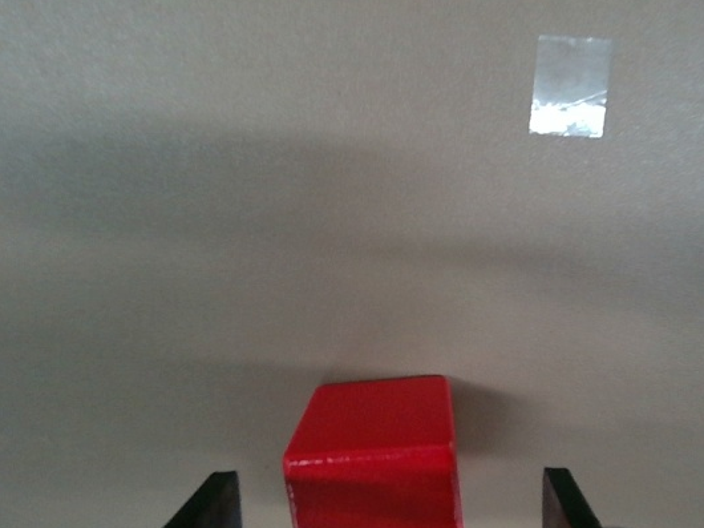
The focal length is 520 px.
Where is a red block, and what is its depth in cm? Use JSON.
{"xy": [371, 466], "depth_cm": 14.0}
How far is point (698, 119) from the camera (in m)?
0.162
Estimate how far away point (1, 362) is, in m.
0.178
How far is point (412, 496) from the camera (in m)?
0.142
